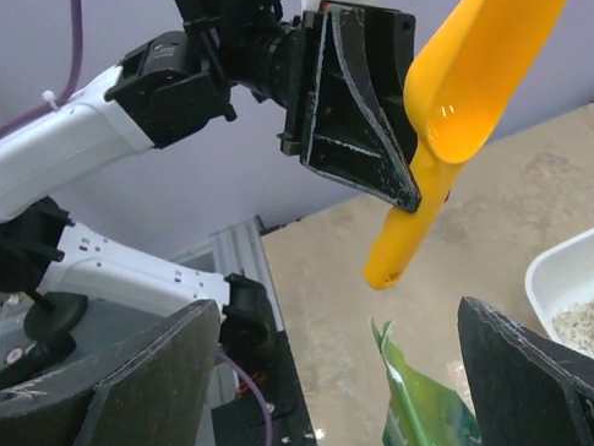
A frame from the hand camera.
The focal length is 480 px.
Seen from the camera, the open green bag @ [429, 440] lies at a depth of 26.8 cm.
The distance from the camera to pixel [32, 363] is 78.4 cm.
Pixel [567, 226] has a depth from the camera of 68.8 cm.
Seen from the camera, pixel [52, 53] lies at a depth of 65.9 cm.
Pixel [199, 254] appears at a camera distance of 89.2 cm.
The depth of pixel [248, 393] is 65.8 cm.
